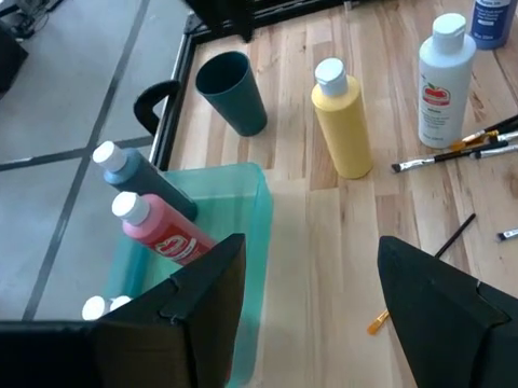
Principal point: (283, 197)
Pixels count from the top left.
In the camera's frame, with x right, y up, z backward, what is the (x, y, z) position of the dark round cup in millimeters?
Answer:
[-63, 131, -465]
